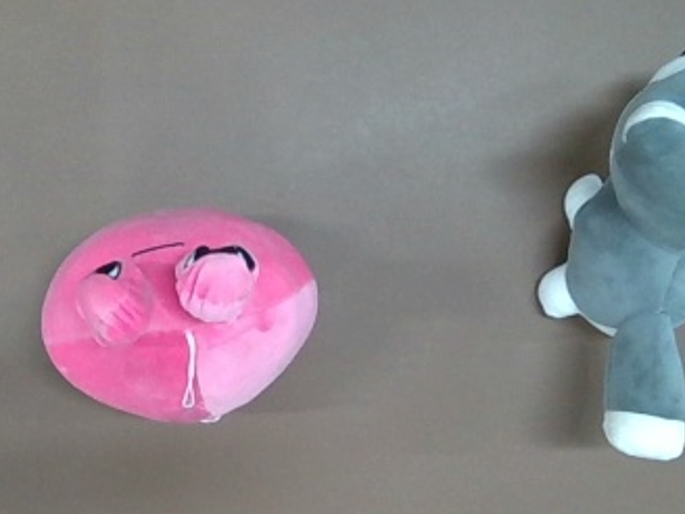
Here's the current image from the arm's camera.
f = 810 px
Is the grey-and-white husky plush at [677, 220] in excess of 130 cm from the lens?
No

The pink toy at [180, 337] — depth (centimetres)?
Approximately 48.7 cm

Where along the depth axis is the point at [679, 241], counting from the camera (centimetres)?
Approximately 54.5 cm

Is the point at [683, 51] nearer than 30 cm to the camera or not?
No

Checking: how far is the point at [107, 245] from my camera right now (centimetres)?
Approximately 51.3 cm

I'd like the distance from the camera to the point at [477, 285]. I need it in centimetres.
Approximately 65.1 cm

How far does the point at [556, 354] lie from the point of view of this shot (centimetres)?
Approximately 65.9 cm

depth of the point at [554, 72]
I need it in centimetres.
Approximately 64.6 cm

